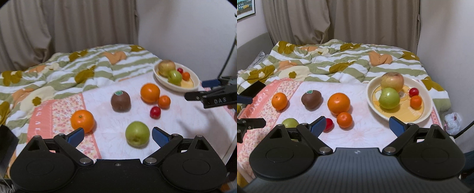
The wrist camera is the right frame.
What's nearer the camera in this picture, the spot at (386, 134) or the red tomato @ (413, 92)?

The spot at (386, 134).

How far off is the spot at (345, 82) from the mandarin @ (416, 101), in centimeters?

45.1cm.

Camera distance of the yellow-red apple @ (392, 81), in centimeters?

29.1cm.

Which is the closer of the two, the spot at (340, 32) or the green apple @ (389, 98)?

The green apple @ (389, 98).

